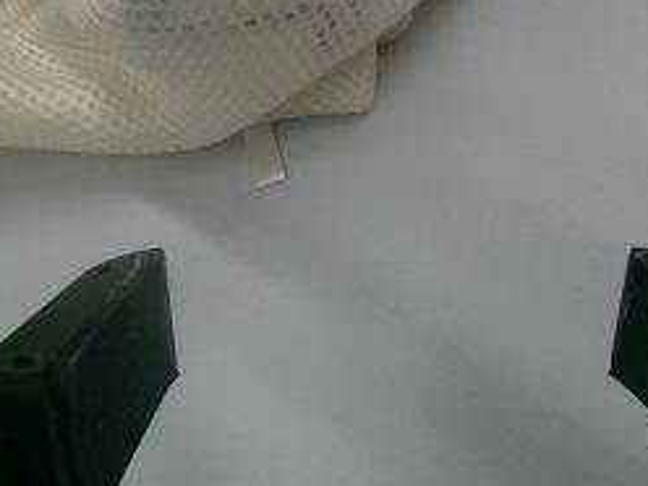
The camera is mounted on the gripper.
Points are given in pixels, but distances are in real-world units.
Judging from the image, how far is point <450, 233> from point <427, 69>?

around 7.2 cm

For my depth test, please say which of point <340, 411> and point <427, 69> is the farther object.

point <427, 69>

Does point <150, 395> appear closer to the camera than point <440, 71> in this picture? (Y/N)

Y

